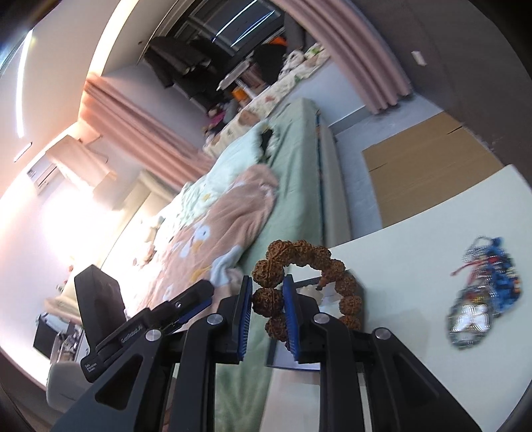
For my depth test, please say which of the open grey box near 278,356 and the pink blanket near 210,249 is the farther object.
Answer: pink blanket
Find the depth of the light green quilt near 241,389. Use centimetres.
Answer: 26.4
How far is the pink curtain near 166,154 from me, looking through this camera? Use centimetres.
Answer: 190.9
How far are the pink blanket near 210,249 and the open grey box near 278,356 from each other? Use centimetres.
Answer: 36.0
